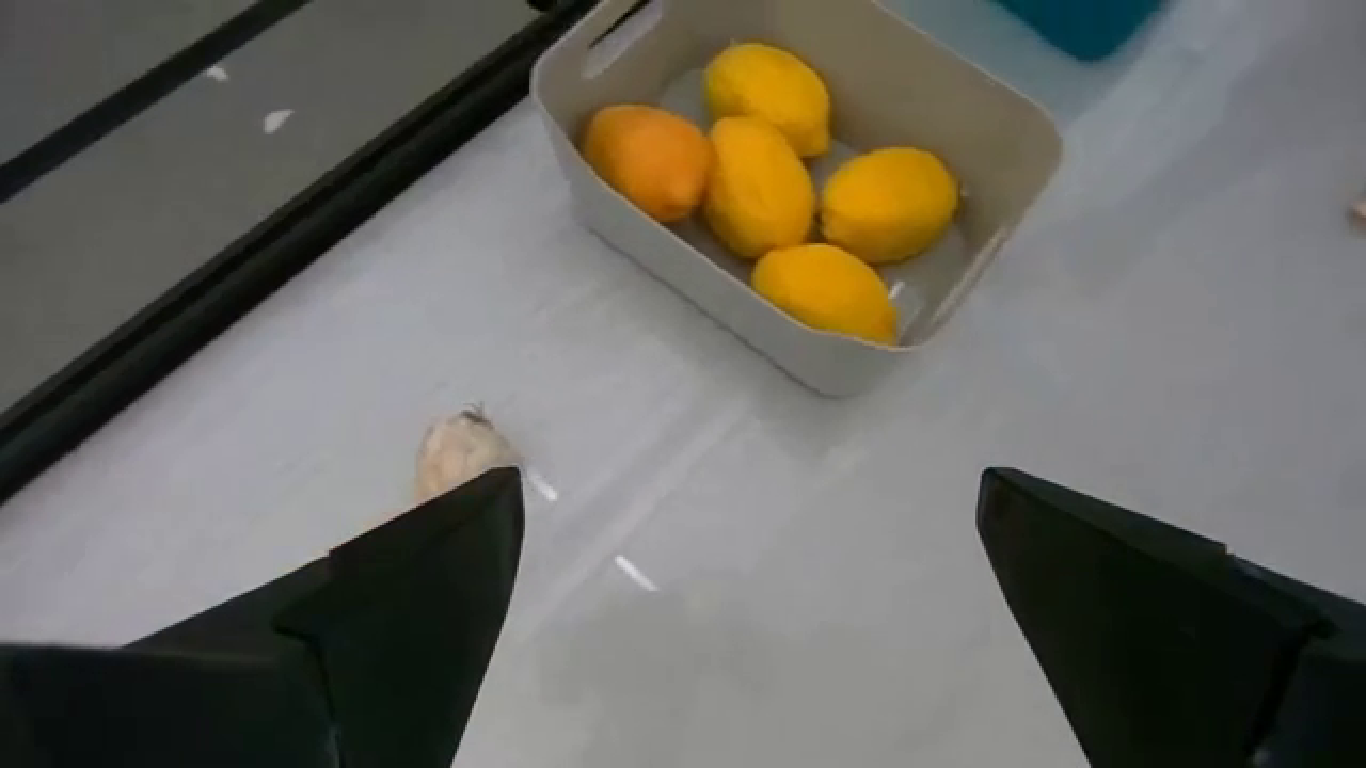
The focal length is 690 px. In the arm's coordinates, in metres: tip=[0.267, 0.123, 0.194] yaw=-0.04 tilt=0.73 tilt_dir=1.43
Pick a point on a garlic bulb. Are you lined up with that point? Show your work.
Garlic bulb: at (464, 453)
Spot straight below the gripper: (671, 606)
Offset right in the picture ≈ -0.086 m
Offset up in the picture ≈ 0.055 m
Picture right, in the arm's axes = (cos(yaw), sin(yaw)) = (cos(-0.04), sin(-0.04)) = (0.999, -0.040)
Picture up, in the arm's axes = (-sin(yaw), cos(yaw)) = (0.040, 0.999)
Move = offset right × picture right + offset up × picture up = -0.086 × (0.999, -0.040) + 0.055 × (0.040, 0.999) = (-0.084, 0.058) m
Goal = tip + move = (0.267, 0.123) + (-0.084, 0.058) = (0.183, 0.181) m
Length of the move = √((-0.084)² + 0.058²) = 0.102 m
Lined up (within 0.02 m)? 0.102 ≥ 0.02, so no
